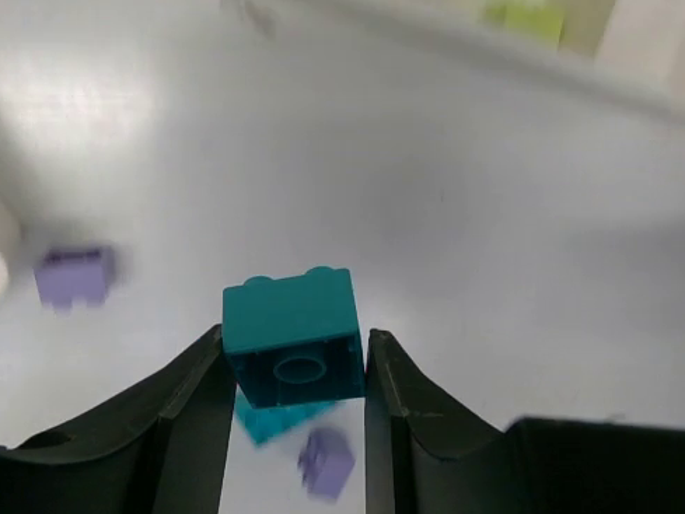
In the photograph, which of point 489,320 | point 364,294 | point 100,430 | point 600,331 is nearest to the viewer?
point 100,430

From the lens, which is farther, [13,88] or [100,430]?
[13,88]

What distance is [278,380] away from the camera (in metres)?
0.135

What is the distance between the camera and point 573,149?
345 mm

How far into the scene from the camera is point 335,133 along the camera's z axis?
305mm

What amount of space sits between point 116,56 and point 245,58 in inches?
2.48

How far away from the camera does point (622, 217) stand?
0.369m

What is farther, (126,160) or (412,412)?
(126,160)

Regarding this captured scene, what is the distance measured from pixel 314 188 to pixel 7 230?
15.7 cm

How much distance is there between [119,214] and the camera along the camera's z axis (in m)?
0.286

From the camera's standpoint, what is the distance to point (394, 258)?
0.335 metres

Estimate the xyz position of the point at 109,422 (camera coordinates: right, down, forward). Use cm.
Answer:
(-3.5, 2.5, 8.0)

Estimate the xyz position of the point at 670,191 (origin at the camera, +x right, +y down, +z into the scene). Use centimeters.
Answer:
(21.5, -4.3, 37.3)

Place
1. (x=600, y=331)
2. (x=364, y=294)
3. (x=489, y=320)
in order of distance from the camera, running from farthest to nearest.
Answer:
(x=600, y=331) > (x=489, y=320) > (x=364, y=294)

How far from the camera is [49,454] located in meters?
0.061

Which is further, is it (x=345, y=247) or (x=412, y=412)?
(x=345, y=247)

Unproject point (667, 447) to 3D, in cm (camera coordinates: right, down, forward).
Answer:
(2.0, 1.2, 3.4)

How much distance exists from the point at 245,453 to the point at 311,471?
4.5 centimetres

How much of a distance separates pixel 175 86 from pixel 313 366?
0.652 ft

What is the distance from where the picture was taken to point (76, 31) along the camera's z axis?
0.847 feet

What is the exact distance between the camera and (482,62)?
0.314 metres

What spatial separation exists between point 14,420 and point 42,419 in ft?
0.050

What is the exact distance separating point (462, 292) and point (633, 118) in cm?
14.9
